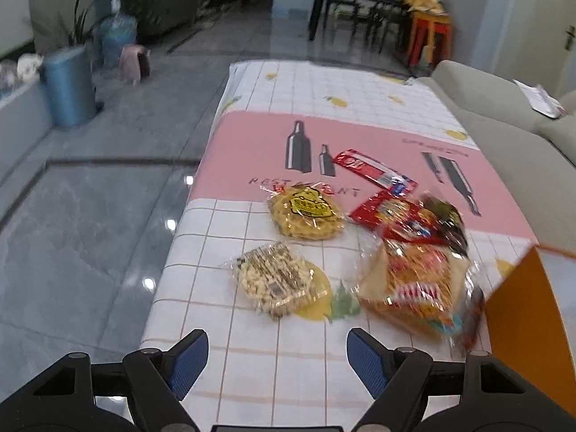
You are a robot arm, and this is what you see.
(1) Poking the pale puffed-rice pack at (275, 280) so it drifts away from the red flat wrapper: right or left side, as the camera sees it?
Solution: right
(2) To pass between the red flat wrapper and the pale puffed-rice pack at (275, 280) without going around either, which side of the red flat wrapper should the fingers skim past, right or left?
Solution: left
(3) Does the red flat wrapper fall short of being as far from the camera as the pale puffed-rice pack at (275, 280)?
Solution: no
